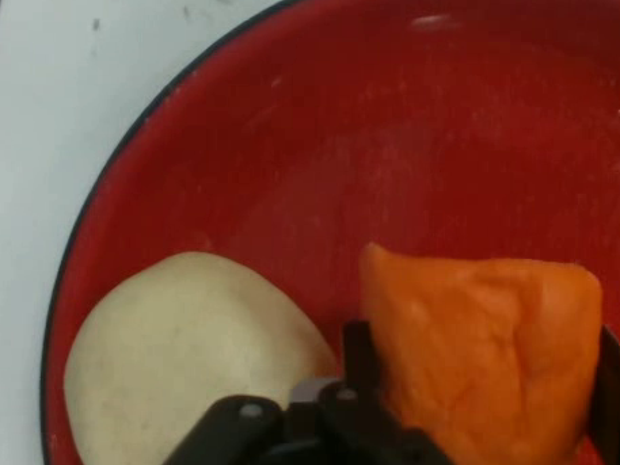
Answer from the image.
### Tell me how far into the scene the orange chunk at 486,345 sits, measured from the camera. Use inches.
About 6.1 inches from the camera.

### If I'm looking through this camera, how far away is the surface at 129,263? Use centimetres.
Close to 24.5 centimetres.

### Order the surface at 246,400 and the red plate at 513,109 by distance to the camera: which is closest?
Should be the surface at 246,400.

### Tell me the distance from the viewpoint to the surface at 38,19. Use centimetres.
Estimated at 29.3 centimetres.

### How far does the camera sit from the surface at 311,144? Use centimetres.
Looks like 26.5 centimetres.

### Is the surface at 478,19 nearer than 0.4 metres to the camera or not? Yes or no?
Yes.

